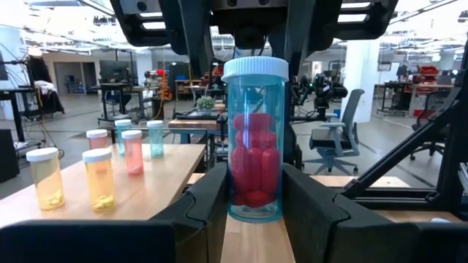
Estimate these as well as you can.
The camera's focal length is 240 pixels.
Input: Is it wrong to say that the yellow bottle at <96, 157> sits right of the blue bottle at <256, 74> from the camera's point of view?
Output: Yes.
Input: If the photo were rotated 90 degrees clockwise, would the blue bottle at <256, 74> appear above or below the white cap at <41, 154>?
Output: Below.
Input: Rotate this image 180 degrees: would the white cap at <41, 154> then appear higher than the blue bottle at <256, 74>?
Output: Yes.
Input: With only the camera's flash as light, would the white cap at <41, 154> receive less flash light than the blue bottle at <256, 74>?
Output: Yes.
